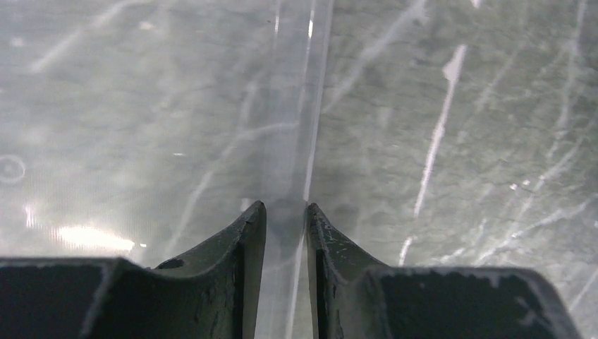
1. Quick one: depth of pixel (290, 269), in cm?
roughly 16.5 cm
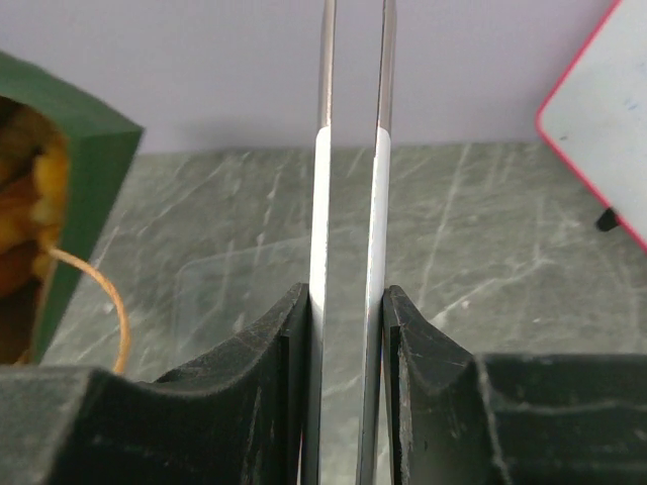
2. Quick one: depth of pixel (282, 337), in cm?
roughly 9.8 cm
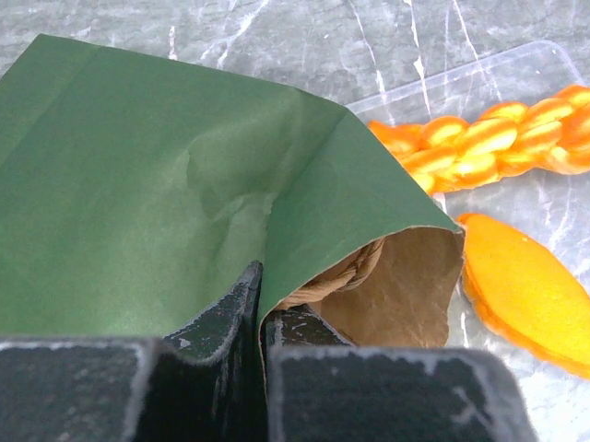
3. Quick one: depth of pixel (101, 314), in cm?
roughly 22.0 cm
